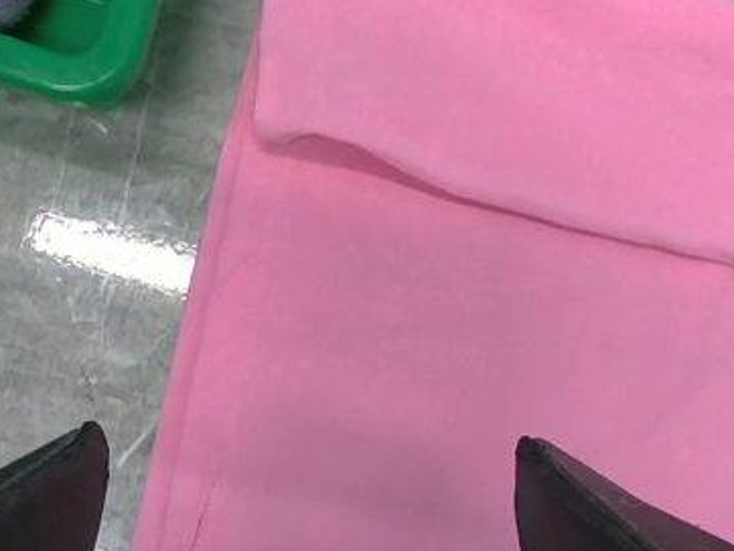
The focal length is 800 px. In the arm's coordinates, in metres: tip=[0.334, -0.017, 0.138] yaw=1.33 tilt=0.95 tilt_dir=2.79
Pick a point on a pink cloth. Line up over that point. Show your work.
Pink cloth: at (582, 201)
Going straight down, the gripper lands at: (269, 428)
Offset right in the picture ≈ 0.111 m
Offset up in the picture ≈ 0.083 m
Picture right, in the arm's axes = (cos(yaw), sin(yaw)) = (cos(1.33), sin(1.33)) = (0.238, 0.971)
Picture up, in the arm's axes = (-sin(yaw), cos(yaw)) = (-0.971, 0.238)
Move = offset right × picture right + offset up × picture up = 0.111 × (0.238, 0.971) + 0.083 × (-0.971, 0.238) = (-0.054, 0.128) m
New position = tip + move = (0.334, -0.017) + (-0.054, 0.128) = (0.280, 0.111) m
Length of the move = √((-0.054)² + 0.128²) = 0.139 m
Lined up before moving (within 0.02 m)? 0.139 ≥ 0.02, so no
